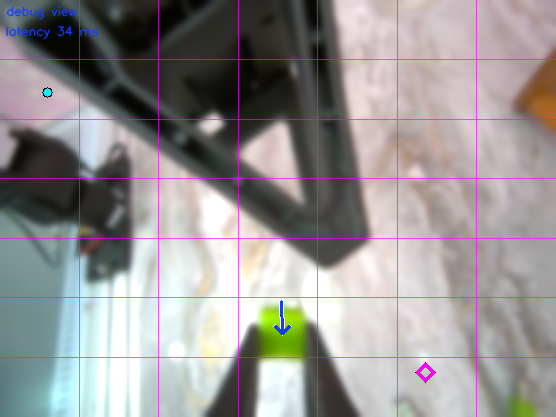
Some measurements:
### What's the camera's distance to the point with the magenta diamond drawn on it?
20.9 centimeters.

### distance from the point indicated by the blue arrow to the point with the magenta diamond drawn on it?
19.9 centimeters.

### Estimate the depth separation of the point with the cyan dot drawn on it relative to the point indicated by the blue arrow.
40.6 centimeters.

